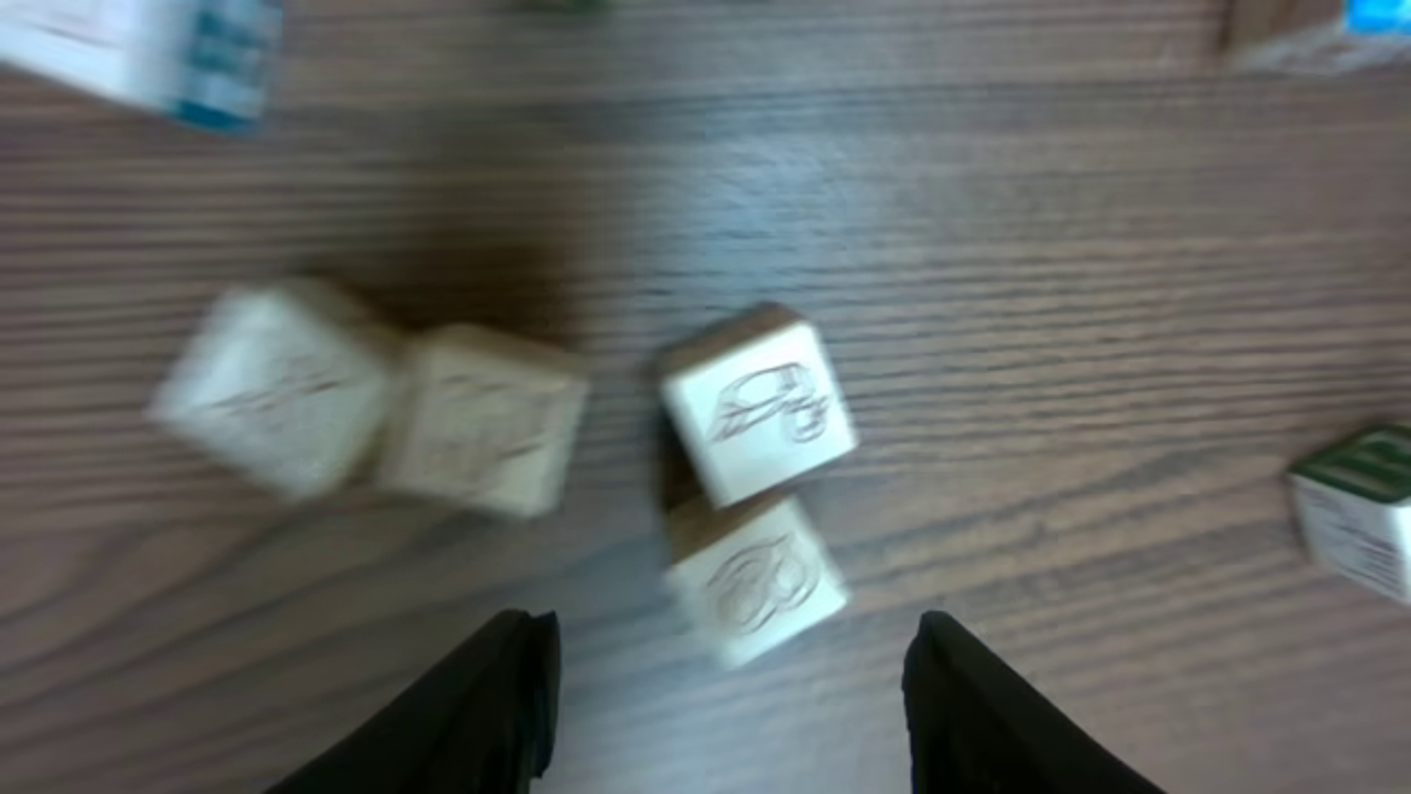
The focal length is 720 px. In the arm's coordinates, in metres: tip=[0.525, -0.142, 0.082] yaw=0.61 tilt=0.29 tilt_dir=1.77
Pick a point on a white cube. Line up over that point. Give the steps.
White cube: pixel (752, 576)
Spot straight below the gripper: (663, 472)
Offset right in the picture ≈ 0.017 m
Offset up in the picture ≈ -0.013 m
Picture right, in the arm's axes = (cos(yaw), sin(yaw)) = (cos(0.61), sin(0.61)) = (0.820, 0.573)
Picture up, in the arm's axes = (-sin(yaw), cos(yaw)) = (-0.573, 0.820)
Move = offset right × picture right + offset up × picture up = 0.017 × (0.820, 0.573) + (-0.013) × (-0.573, 0.820) = (0.021, -0.001) m
Target = tip + move = (0.525, -0.142) + (0.021, -0.001) = (0.546, -0.143) m
Distance to move = √(0.021² + (-0.001)²) = 0.021 m
Lined up to begin with (within 0.02 m)? 0.021 ≥ 0.02, so no
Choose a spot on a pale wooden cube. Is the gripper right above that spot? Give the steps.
Pale wooden cube: pixel (497, 389)
Spot straight below the gripper: (663, 472)
Offset right in the picture ≈ -0.034 m
Offset up in the picture ≈ 0.027 m
Picture right, in the arm's axes = (cos(yaw), sin(yaw)) = (cos(0.61), sin(0.61)) = (0.820, 0.573)
Picture up, in the arm's axes = (-sin(yaw), cos(yaw)) = (-0.573, 0.820)
Move = offset right × picture right + offset up × picture up = -0.034 × (0.820, 0.573) + 0.027 × (-0.573, 0.820) = (-0.043, 0.003) m
Target = tip + move = (0.525, -0.142) + (-0.043, 0.003) = (0.482, -0.139) m
Distance to move = √((-0.043)² + 0.003²) = 0.043 m
Lined up (within 0.02 m)? 0.043 ≥ 0.02, so no
